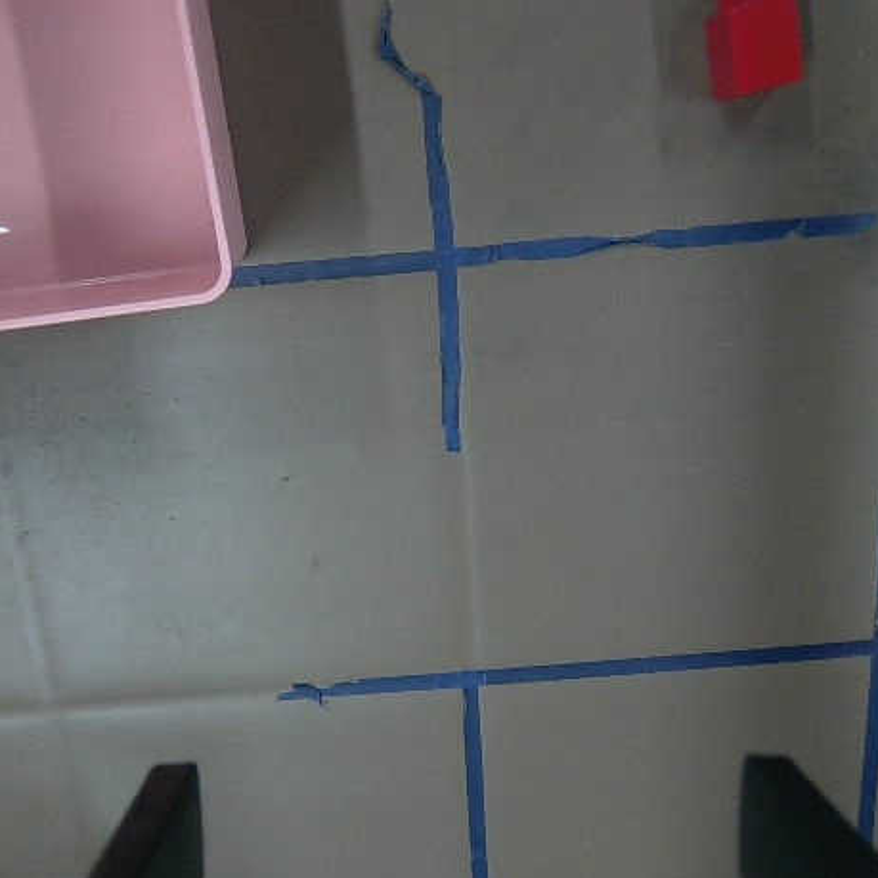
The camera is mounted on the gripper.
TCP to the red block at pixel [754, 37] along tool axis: 10.4 in.
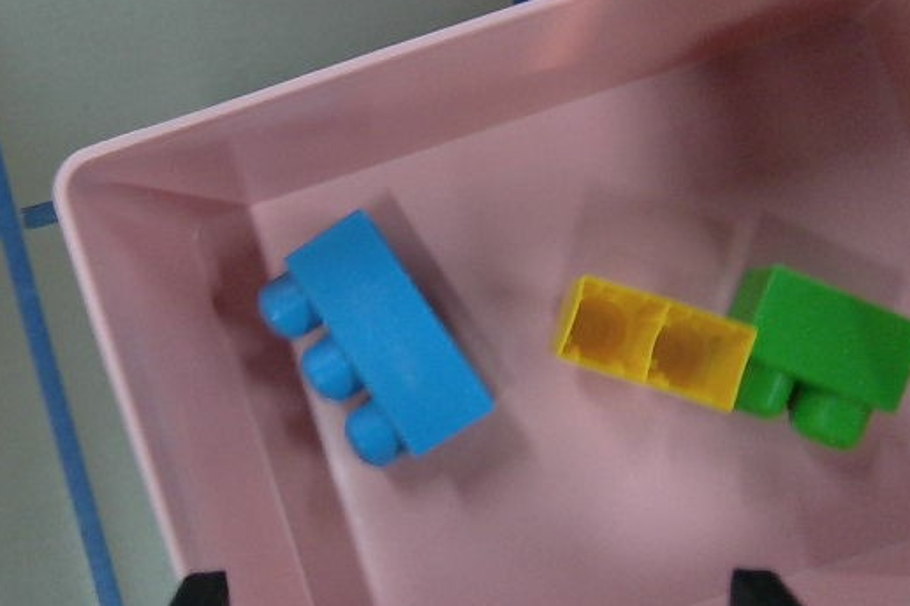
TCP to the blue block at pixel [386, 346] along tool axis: 6.3 in.
